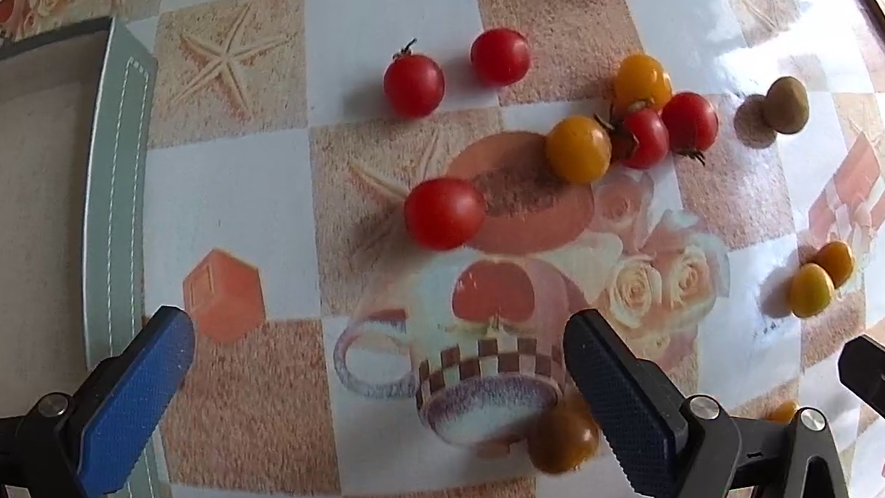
1. How far does the yellow tomato @ (x=579, y=150) sit from the stemmed red cherry tomato @ (x=414, y=78) (inches)? Format: JSON
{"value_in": 2.2}
2. What's the range from the camera to the stemmed red cherry tomato @ (x=414, y=78) (inches)? Format: JSON
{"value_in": 5.3}
3. the stemmed red cherry tomato @ (x=414, y=78), width
Report lengths in inches. Format: JSON
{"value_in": 0.8}
